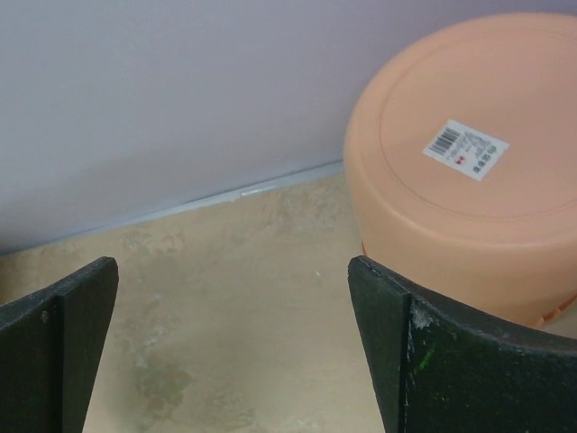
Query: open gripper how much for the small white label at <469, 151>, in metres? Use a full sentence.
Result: The physical width of the small white label at <469, 151> comes out to 0.041 m.
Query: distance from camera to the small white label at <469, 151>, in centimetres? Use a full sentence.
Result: The small white label at <469, 151> sits 26.0 cm from the camera.
